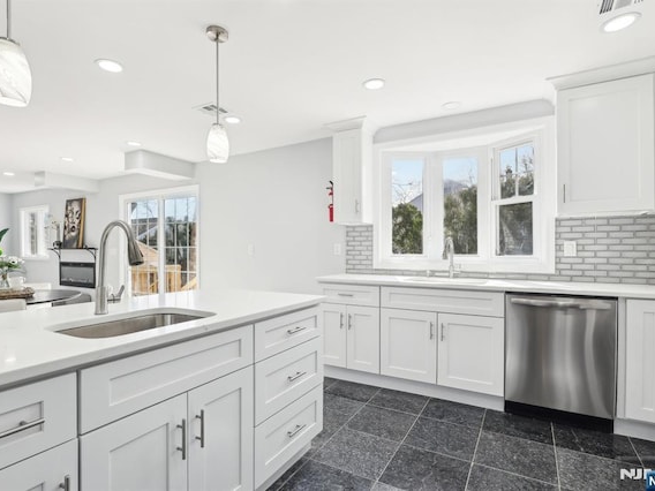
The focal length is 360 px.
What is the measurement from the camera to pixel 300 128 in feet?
11.6

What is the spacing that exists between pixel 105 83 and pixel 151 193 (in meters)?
3.06

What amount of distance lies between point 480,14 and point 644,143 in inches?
56.2

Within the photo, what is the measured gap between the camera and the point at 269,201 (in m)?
4.26

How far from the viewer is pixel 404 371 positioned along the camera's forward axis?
2.90 meters

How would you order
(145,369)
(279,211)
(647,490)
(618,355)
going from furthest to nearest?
1. (279,211)
2. (618,355)
3. (647,490)
4. (145,369)

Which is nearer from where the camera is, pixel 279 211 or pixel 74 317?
pixel 74 317

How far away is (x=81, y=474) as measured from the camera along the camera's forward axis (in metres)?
0.93

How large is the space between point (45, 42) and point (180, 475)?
2.33m

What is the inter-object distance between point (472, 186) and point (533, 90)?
926mm

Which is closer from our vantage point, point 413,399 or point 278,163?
point 413,399

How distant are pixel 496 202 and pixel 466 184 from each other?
12.6 inches

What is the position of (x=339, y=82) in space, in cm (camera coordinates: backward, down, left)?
(-255, -115, -8)

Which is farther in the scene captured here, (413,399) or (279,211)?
(279,211)

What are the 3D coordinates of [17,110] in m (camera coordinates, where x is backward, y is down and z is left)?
(-3.01, -1.15, 2.63)

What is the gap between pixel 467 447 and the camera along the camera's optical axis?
83.0 inches

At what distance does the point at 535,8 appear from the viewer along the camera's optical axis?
179 centimetres

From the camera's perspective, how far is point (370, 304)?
3045 mm

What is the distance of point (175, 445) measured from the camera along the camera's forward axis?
1188mm

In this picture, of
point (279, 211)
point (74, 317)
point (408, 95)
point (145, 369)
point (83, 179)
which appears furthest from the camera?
point (83, 179)

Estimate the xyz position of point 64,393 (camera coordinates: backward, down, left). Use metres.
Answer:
(-0.90, 0.37, 0.67)

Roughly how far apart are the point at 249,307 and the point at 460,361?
1798 millimetres

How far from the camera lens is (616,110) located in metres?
2.39
